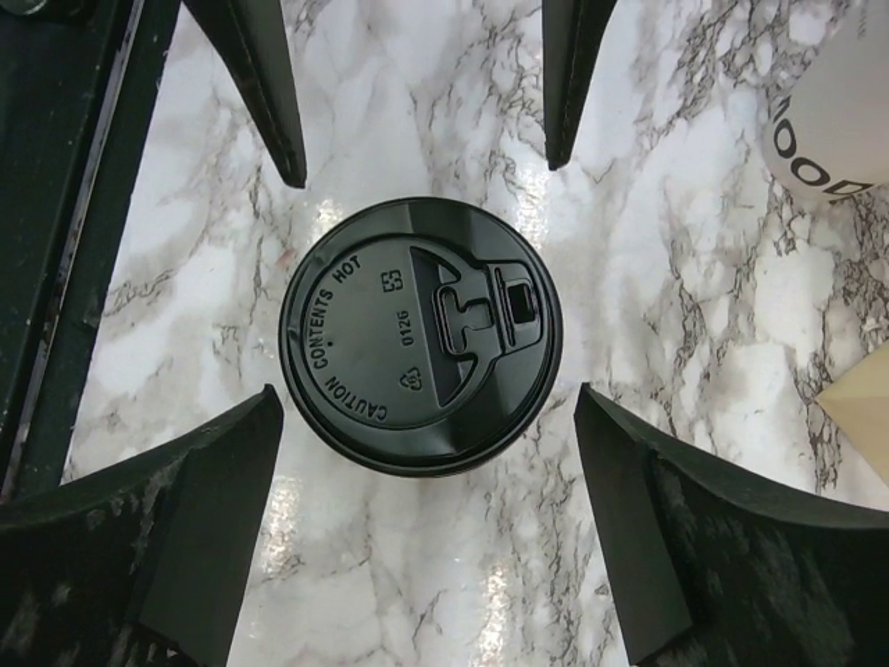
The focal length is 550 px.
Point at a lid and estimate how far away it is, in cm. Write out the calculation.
Position in the image: (421, 338)
Edge pixels: (278, 337), (561, 337)
Size in the image = 561 - 278 = 283 px
Real size ≈ 8.6 cm
Distance = focal length × real size / size in the image = 550 × 8.6 / 283 = 16.7 cm
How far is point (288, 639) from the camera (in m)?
0.261
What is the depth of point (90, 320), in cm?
29.0
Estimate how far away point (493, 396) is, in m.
0.158
